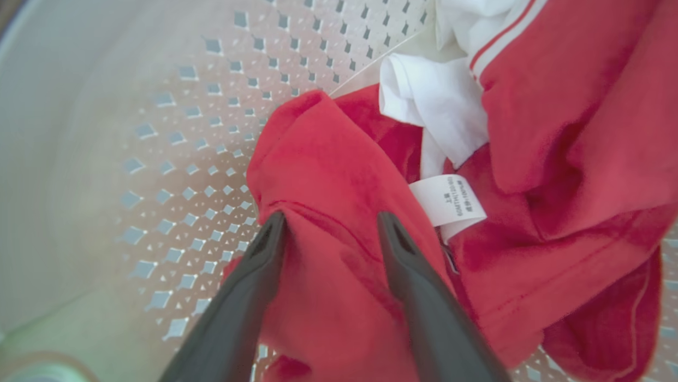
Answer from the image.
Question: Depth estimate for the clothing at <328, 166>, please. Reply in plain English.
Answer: Somewhere near 0.113 meters.

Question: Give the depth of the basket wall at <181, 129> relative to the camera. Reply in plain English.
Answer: Its depth is about 0.098 meters.

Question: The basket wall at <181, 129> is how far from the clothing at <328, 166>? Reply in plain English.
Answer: The distance is about 0.058 meters.

